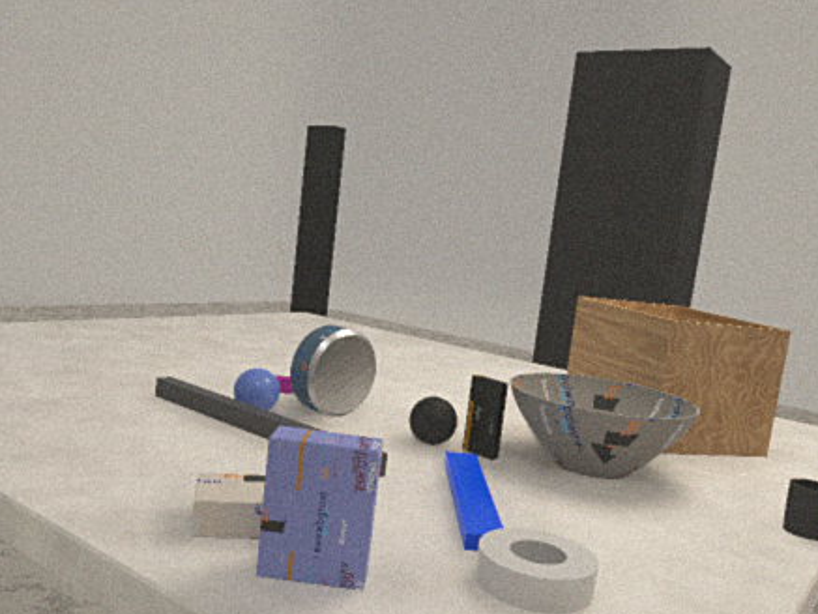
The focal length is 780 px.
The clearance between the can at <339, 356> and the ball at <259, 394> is 1 cm.
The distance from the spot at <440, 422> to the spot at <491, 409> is 4 cm.
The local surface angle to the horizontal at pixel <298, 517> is 90°.
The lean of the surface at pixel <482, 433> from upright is 0°.
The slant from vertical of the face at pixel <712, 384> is 0°.
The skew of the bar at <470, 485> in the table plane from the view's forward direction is 2°.
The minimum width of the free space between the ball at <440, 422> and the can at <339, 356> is 8 cm.
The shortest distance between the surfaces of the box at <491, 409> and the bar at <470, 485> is 3 cm.
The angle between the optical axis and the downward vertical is 84°.
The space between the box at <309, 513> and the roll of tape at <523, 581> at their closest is 6 cm.
